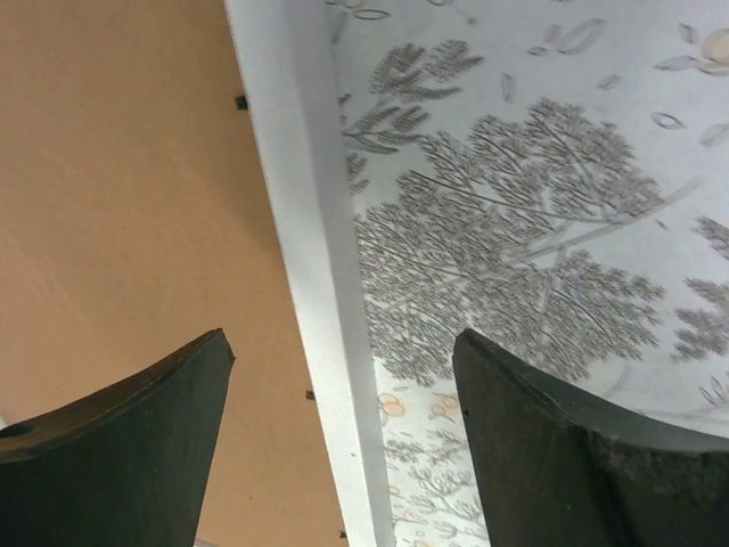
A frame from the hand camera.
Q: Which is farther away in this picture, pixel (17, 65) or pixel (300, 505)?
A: pixel (300, 505)
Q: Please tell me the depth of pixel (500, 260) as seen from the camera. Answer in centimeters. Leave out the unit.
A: 17.3
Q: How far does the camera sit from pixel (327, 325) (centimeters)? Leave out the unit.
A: 19.4
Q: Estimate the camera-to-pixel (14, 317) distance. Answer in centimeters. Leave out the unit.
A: 27.4
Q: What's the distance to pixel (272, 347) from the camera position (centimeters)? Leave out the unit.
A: 21.4
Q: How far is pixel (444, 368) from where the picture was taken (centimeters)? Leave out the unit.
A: 21.1
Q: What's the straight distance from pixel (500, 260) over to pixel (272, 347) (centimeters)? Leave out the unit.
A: 10.3
